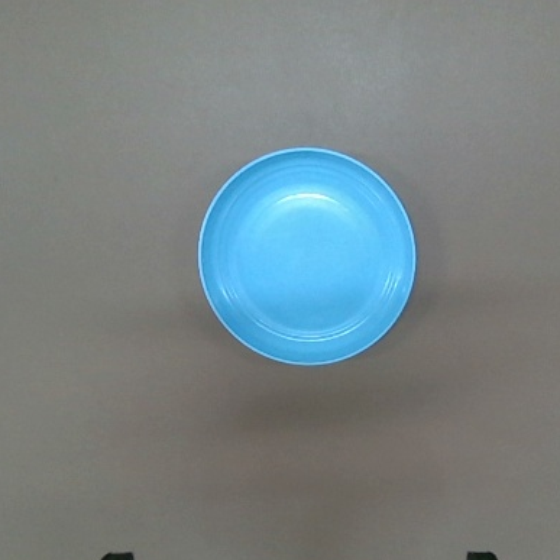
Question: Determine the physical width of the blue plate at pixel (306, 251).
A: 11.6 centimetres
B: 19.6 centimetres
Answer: B

